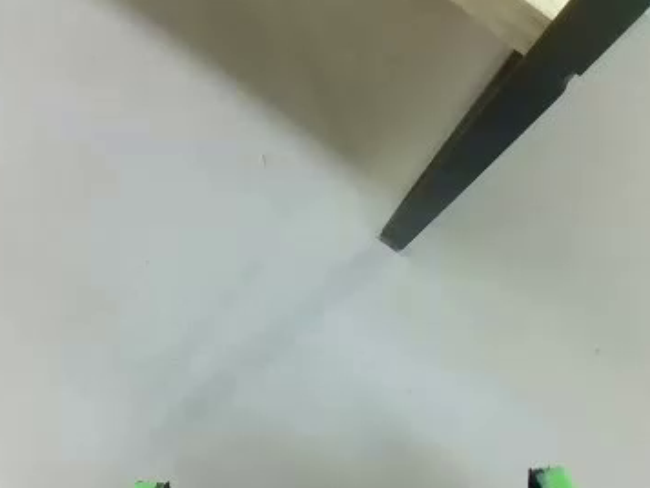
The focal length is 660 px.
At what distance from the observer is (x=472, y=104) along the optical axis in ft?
0.953

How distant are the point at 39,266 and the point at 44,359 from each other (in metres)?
0.038

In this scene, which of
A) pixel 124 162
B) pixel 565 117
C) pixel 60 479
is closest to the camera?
pixel 60 479

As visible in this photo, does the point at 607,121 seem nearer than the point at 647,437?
No

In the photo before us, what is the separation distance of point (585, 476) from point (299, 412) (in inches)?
5.03

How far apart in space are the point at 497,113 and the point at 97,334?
0.175 metres

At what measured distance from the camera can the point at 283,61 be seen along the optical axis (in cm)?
28.3

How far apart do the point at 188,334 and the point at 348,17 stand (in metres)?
0.160

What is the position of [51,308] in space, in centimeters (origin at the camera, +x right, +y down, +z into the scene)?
(-10.9, 2.4, 24.5)

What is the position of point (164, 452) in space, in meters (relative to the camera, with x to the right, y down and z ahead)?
(-0.062, 0.079, 0.238)

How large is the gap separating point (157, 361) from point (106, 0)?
0.167 m

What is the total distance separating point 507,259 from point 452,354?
0.158ft

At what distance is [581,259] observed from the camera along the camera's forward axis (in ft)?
0.915

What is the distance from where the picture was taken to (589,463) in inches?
10.13

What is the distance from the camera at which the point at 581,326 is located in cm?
27.1

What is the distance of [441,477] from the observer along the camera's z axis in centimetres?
24.8

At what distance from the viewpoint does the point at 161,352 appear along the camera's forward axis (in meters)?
0.247

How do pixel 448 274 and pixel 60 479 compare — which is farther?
pixel 448 274

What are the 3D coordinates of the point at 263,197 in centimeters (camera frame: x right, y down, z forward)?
(-2.5, -1.9, 26.7)

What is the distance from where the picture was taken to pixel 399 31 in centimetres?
29.5

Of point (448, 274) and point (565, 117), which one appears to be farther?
point (565, 117)

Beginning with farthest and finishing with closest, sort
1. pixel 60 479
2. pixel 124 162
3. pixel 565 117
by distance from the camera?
pixel 565 117 → pixel 124 162 → pixel 60 479

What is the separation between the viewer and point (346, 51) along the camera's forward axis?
28.9 cm
